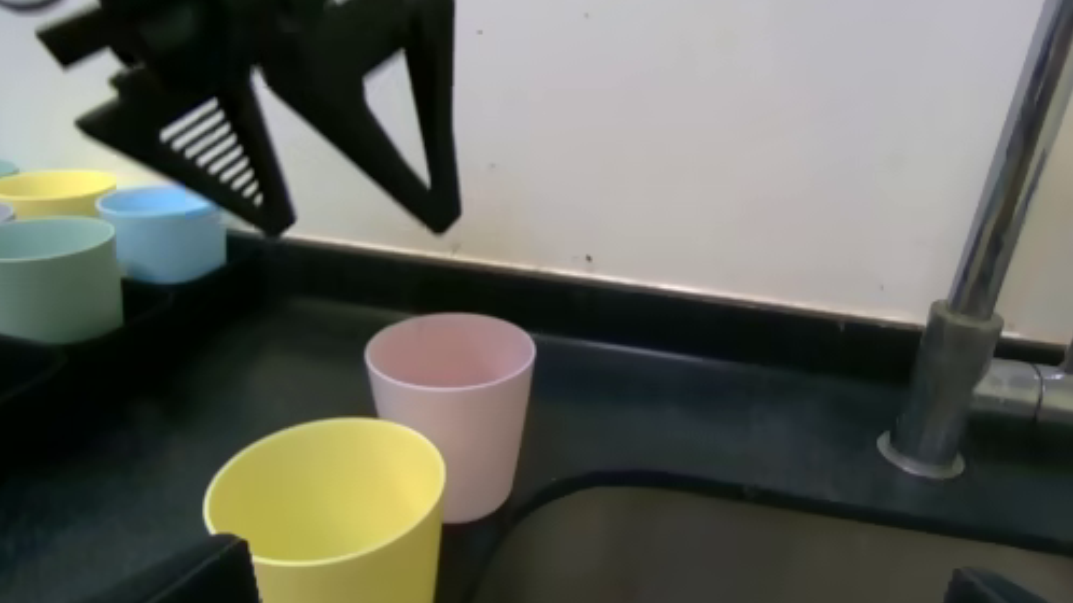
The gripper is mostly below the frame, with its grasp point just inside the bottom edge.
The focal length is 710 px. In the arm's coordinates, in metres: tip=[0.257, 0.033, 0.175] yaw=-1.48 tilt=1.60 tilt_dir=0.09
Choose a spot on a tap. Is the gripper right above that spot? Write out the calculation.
Tap: pixel (1009, 207)
Where the gripper would land: below the picture
Offset right in the picture ≈ 0.204 m
Offset up in the picture ≈ 0.281 m
Picture right, in the arm's axes = (cos(yaw), sin(yaw)) = (cos(-1.48), sin(-1.48)) = (0.091, -0.996)
Picture up, in the arm's axes = (-sin(yaw), cos(yaw)) = (0.996, 0.091)
Move = offset right × picture right + offset up × picture up = 0.204 × (0.091, -0.996) + 0.281 × (0.996, 0.091) = (0.298, -0.178) m
Target = tip + move = (0.257, 0.033) + (0.298, -0.178) = (0.555, -0.145) m
Length of the move = √(0.298² + (-0.178)²) = 0.347 m
Lined up (within 0.02 m)? 0.347 ≥ 0.02, so no
